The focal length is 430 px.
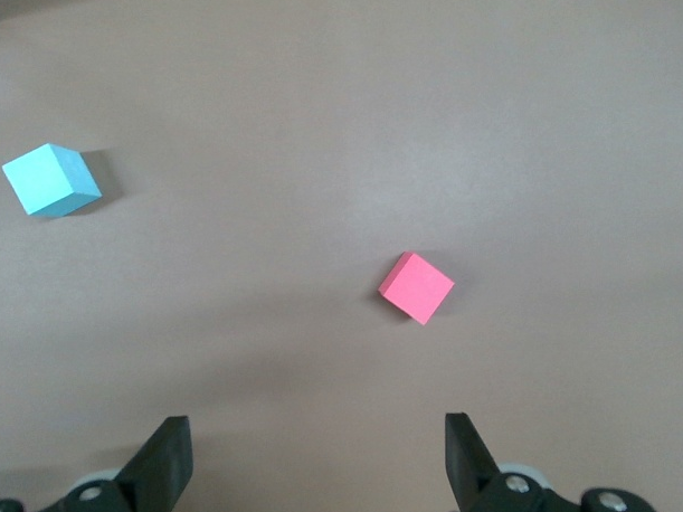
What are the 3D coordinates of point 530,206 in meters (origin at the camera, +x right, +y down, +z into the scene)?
(0.238, -0.063, 0.541)

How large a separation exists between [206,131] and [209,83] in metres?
0.059

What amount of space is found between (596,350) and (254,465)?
18.46 inches

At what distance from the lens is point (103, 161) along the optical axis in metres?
0.542

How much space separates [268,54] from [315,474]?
53.8 centimetres

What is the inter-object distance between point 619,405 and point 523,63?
45.6cm

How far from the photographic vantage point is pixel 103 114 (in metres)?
0.539

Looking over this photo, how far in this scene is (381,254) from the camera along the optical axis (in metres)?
0.545

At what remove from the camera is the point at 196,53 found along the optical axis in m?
0.535

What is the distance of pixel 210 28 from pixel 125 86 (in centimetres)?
12.7

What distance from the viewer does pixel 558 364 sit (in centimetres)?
55.0

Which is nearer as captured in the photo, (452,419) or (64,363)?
(452,419)

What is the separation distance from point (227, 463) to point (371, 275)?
30.9cm

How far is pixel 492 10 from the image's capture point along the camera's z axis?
0.530 m

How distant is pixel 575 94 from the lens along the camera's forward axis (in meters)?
0.534

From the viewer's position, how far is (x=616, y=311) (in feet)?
1.792

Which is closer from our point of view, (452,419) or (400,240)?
(452,419)

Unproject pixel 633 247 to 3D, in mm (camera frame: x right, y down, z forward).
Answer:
(373, -11, 542)

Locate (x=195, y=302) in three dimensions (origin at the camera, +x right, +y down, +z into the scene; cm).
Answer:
(-18.6, 5.9, 55.0)

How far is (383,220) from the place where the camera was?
21.40 inches
